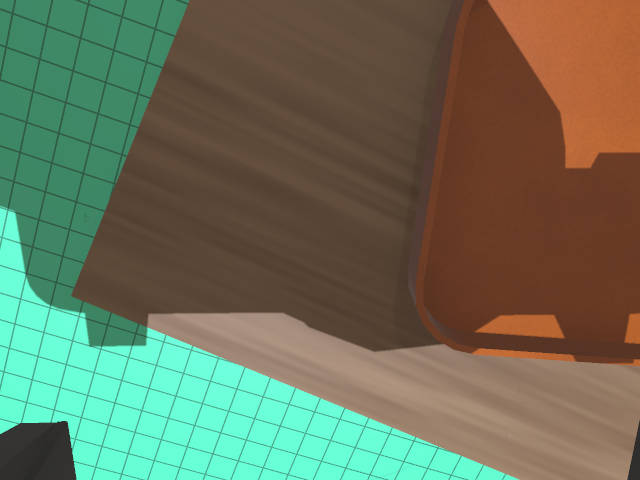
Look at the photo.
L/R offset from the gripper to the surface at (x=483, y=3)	3.9 centimetres to the right.
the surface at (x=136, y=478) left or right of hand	Left.
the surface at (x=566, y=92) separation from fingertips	11.6 centimetres.
